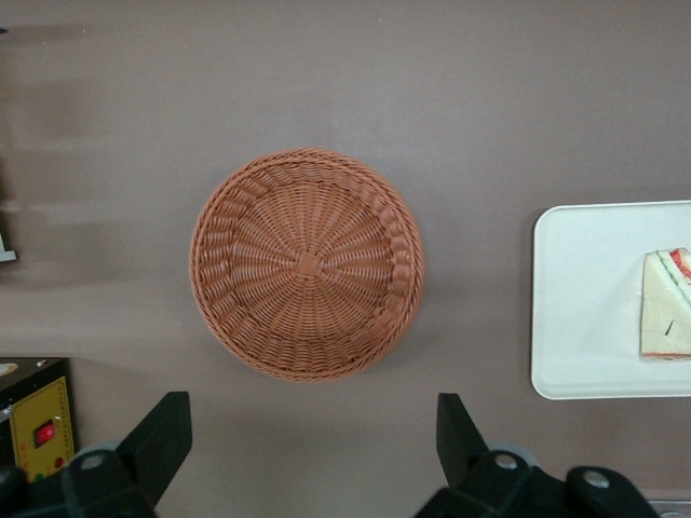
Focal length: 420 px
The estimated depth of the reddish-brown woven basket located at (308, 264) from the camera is 56.8cm.
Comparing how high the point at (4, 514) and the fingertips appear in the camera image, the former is lower.
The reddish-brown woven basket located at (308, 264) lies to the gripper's left.
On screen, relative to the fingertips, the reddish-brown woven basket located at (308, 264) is higher.
